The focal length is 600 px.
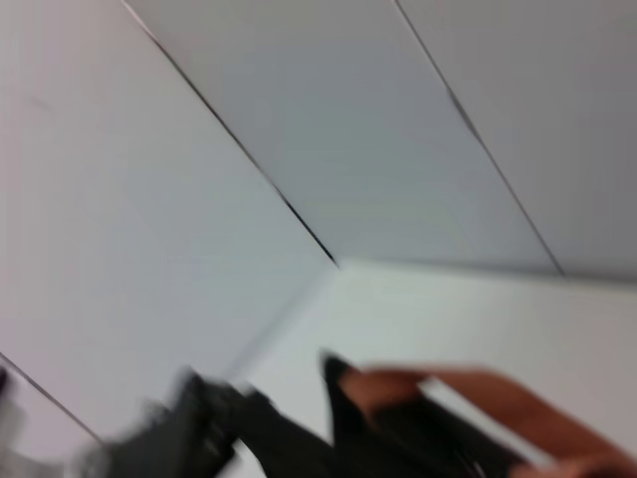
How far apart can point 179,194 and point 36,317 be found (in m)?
0.233

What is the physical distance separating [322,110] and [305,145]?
0.092 meters

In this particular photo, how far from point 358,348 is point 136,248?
0.322m

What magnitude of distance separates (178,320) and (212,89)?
1.031 feet

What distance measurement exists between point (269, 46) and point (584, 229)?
35.5 cm

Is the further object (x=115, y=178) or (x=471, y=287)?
(x=115, y=178)

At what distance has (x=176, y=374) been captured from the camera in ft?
2.734

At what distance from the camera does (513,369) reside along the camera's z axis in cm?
52.9

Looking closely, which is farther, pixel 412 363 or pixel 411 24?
pixel 412 363

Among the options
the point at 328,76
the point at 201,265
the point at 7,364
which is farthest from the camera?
the point at 201,265

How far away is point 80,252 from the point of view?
75.4cm

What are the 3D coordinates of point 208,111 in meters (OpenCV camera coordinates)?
(-0.162, -0.180, 0.840)

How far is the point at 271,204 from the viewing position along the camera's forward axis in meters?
0.904

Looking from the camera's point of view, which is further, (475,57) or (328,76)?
(328,76)

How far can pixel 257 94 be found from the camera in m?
0.717

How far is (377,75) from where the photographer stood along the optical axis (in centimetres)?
54.1

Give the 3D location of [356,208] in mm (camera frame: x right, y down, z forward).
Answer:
(40, -40, 761)

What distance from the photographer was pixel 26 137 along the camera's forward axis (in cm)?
71.1

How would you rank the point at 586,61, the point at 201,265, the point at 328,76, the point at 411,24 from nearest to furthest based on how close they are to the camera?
1. the point at 586,61
2. the point at 411,24
3. the point at 328,76
4. the point at 201,265

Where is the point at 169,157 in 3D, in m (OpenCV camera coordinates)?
(-0.208, -0.111, 0.811)

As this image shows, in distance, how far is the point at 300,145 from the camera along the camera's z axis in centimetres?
73.9

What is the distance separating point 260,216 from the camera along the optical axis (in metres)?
0.895

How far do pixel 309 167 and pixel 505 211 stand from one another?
0.914 ft
